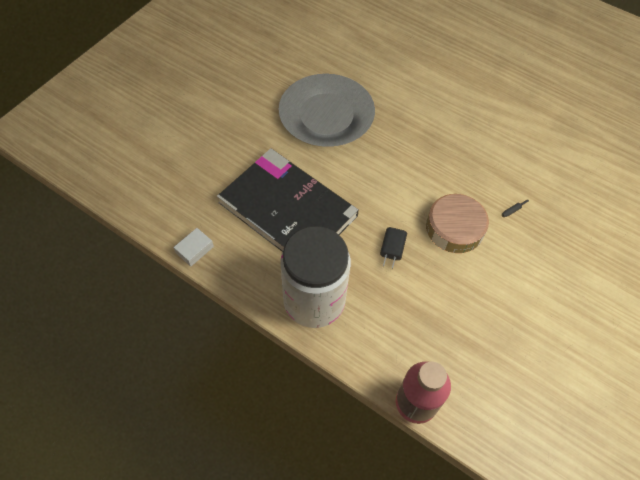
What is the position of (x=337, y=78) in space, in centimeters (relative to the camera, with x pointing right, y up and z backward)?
(2.9, 27.2, -101.3)

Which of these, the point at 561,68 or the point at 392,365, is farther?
the point at 561,68

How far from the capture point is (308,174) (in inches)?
35.73

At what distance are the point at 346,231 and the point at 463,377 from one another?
261 millimetres

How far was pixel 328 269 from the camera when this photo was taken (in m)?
0.697

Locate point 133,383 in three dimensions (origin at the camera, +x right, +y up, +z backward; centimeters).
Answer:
(-48.2, -37.1, -155.6)

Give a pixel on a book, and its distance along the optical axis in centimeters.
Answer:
[284,200], 88.2 centimeters

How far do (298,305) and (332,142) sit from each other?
1.017 ft

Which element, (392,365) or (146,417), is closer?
(392,365)

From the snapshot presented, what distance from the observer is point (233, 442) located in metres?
1.488

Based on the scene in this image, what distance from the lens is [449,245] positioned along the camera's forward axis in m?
0.846

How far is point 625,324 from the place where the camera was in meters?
0.815

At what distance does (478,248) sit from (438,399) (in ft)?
0.904

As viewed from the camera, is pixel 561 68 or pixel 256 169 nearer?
pixel 256 169

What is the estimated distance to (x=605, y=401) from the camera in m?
0.762

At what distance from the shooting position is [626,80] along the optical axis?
3.425 feet

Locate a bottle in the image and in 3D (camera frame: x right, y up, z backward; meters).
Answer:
(423, 392), at (0.115, -0.169, -0.668)

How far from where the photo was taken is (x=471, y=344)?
2.612 feet

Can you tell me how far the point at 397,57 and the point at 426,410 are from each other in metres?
0.638
